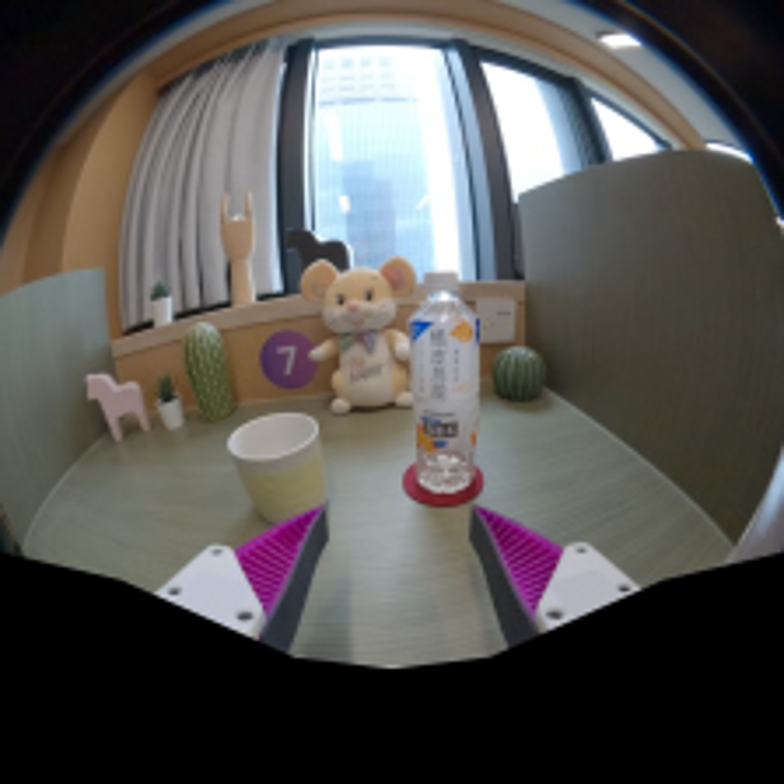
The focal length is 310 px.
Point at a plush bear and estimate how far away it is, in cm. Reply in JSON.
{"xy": [358, 302], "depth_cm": 45.6}
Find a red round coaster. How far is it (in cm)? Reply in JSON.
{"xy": [411, 481], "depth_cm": 33.0}
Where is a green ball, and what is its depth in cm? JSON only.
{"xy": [519, 372], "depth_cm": 49.6}
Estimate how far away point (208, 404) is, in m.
0.505
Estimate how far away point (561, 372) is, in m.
0.501
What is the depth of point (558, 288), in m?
0.462
